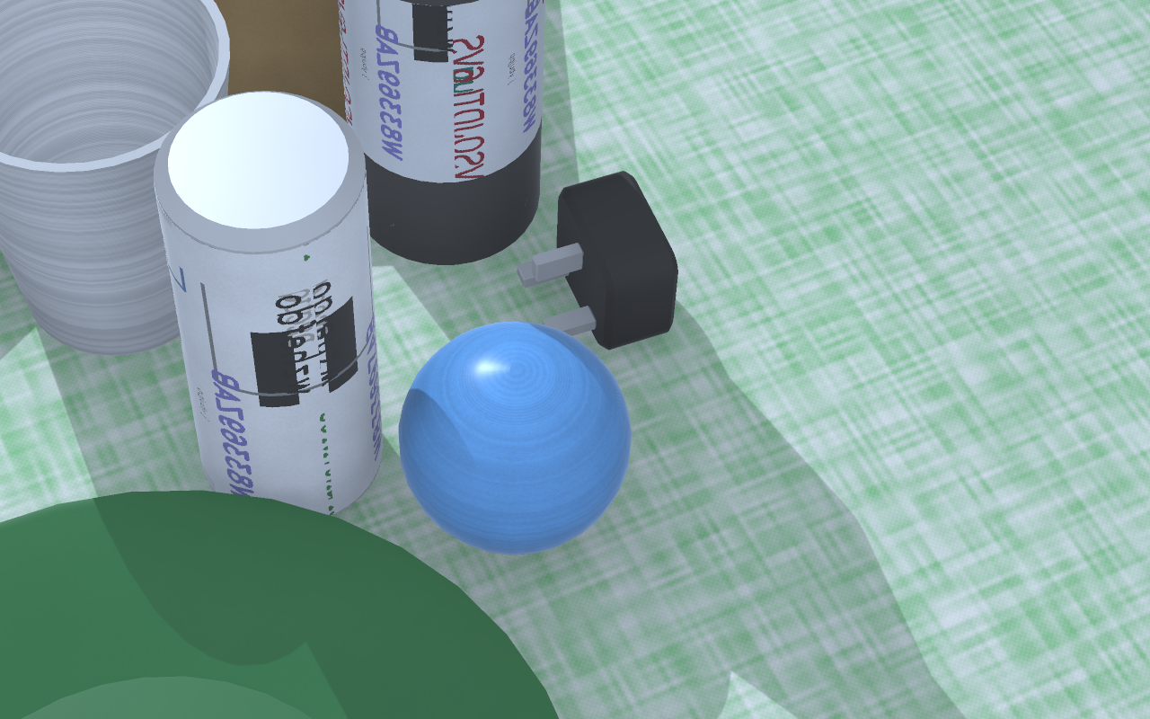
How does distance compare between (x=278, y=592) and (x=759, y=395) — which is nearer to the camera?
(x=278, y=592)

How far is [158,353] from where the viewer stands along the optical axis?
73.8 cm

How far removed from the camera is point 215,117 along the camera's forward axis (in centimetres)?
61.6

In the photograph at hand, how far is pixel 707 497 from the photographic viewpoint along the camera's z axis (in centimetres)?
71.3

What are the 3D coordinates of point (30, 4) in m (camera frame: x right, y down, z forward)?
(-0.157, -0.102, 0.702)

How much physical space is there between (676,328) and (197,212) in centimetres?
19.7

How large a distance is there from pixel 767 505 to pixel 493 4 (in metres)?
0.166

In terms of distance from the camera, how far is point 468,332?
678 mm

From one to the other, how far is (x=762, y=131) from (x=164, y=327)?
206mm

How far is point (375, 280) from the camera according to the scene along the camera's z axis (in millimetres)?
756

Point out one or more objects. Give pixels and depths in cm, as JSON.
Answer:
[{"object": "plug", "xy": [609, 263], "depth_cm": 71.5}, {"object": "ball", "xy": [515, 438], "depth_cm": 65.1}]

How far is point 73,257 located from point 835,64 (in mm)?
272

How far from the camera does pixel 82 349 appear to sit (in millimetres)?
736

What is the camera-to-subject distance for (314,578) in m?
0.674

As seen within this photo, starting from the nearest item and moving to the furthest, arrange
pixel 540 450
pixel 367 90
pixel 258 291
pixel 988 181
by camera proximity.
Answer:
1. pixel 258 291
2. pixel 540 450
3. pixel 367 90
4. pixel 988 181

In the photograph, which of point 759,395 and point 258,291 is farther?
point 759,395

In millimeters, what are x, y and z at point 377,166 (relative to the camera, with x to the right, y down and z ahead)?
(-59, -58, 733)

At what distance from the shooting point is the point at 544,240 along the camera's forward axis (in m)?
0.768
